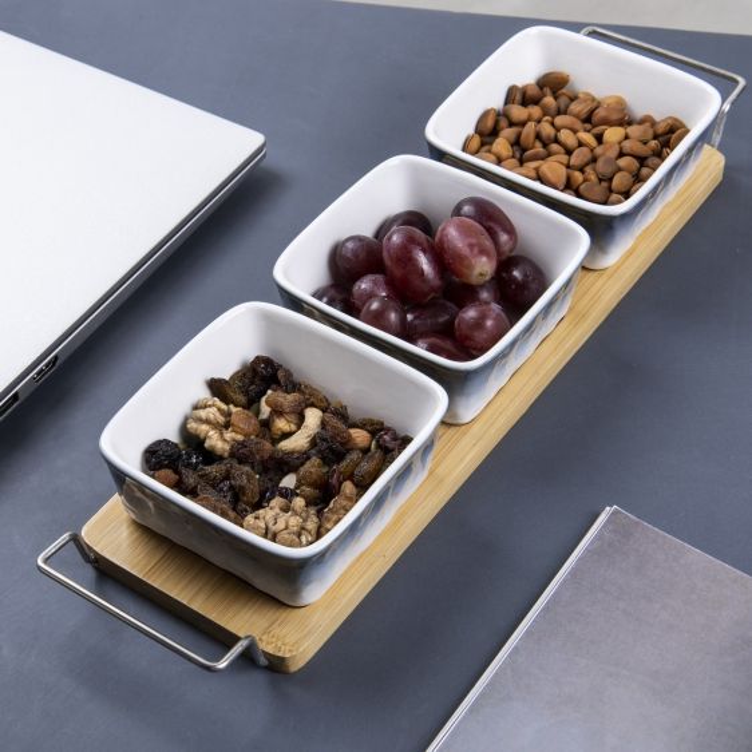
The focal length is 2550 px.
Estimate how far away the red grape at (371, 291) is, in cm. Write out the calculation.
Endpoints: (350, 300), (393, 289)
Physical size ≈ 2.2 cm
Size in pixels = √((393 - 350)² + (300 - 289)²) = 44 px
Distance from the camera = focal length × physical size / size in pixels = 2550 × 2.2 / 44 = 127.5 cm
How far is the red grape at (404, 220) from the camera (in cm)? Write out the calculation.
Endpoints: (374, 232), (433, 228)
Physical size ≈ 3.0 cm
Size in pixels = √((433 - 374)² + (232 - 228)²) = 59 px
Distance from the camera = focal length × physical size / size in pixels = 2550 × 3.0 / 59 = 129.7 cm
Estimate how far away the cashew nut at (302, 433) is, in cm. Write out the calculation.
Endpoints: (319, 409), (286, 452)
Physical size ≈ 2.6 cm
Size in pixels = √((319 - 286)² + (452 - 409)²) = 54 px
Distance from the camera = focal length × physical size / size in pixels = 2550 × 2.6 / 54 = 122.8 cm
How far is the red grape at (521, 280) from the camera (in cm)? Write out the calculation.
Endpoints: (500, 264), (539, 298)
Physical size ≈ 2.6 cm
Size in pixels = √((539 - 500)² + (298 - 264)²) = 52 px
Distance from the camera = focal length × physical size / size in pixels = 2550 × 2.6 / 52 = 127.5 cm
